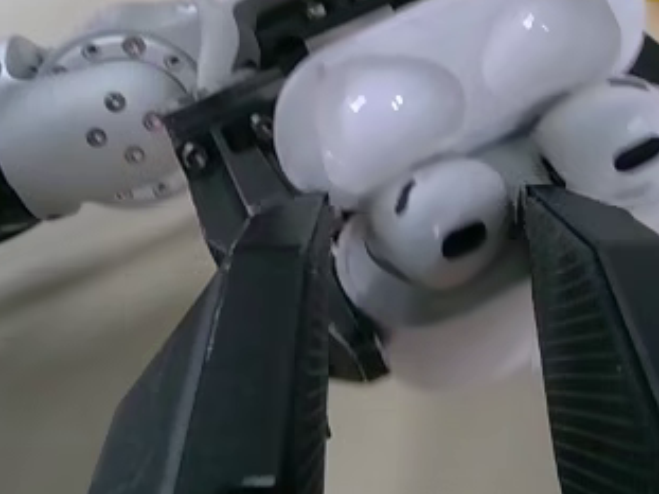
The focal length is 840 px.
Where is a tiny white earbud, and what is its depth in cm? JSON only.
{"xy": [441, 219], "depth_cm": 11.1}
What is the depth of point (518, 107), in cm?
11.7
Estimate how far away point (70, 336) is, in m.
0.294
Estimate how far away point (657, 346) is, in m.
0.066
